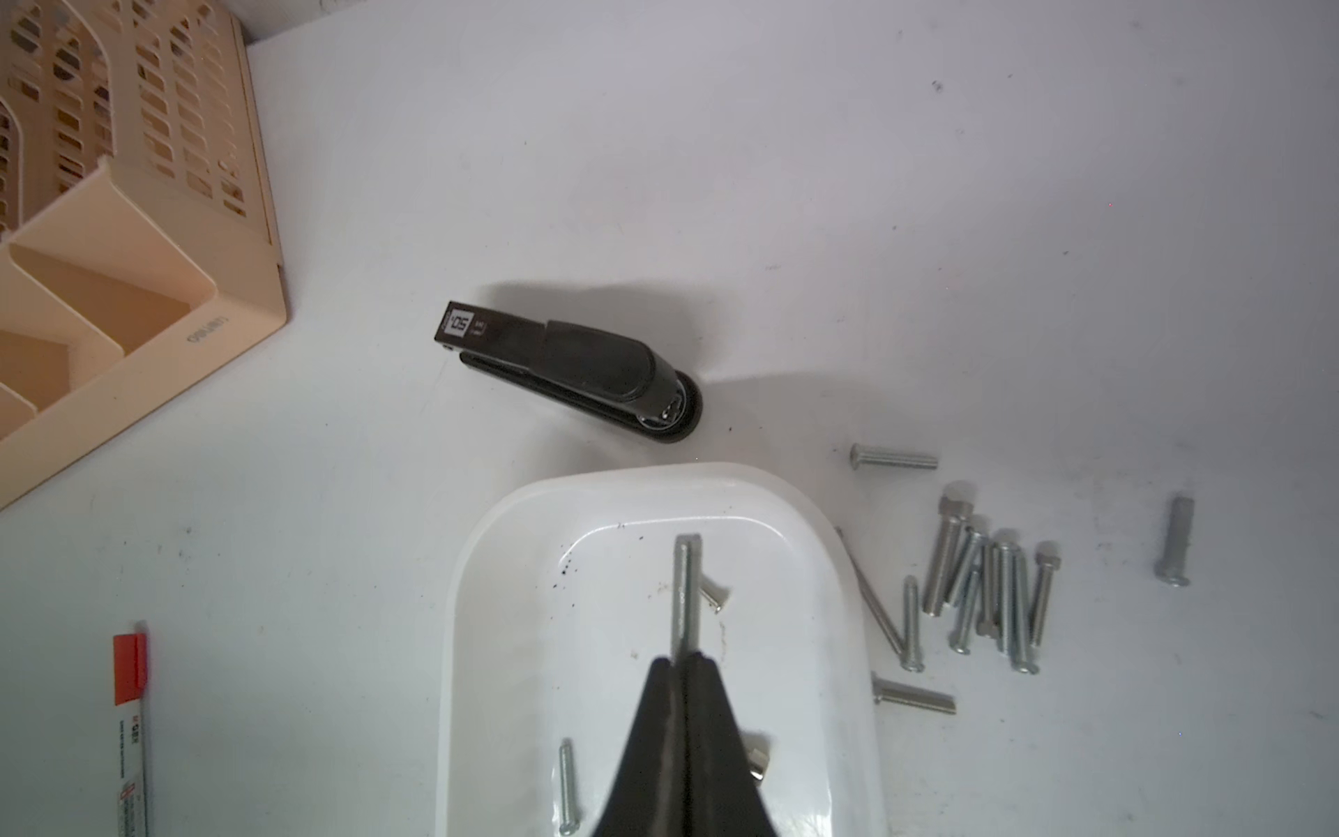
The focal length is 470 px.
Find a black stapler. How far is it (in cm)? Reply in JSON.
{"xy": [597, 370], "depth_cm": 20.3}
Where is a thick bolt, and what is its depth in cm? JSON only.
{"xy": [955, 510], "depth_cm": 20.4}
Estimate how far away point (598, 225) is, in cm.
28.6
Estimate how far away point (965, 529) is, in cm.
20.6
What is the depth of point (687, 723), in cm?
7.7
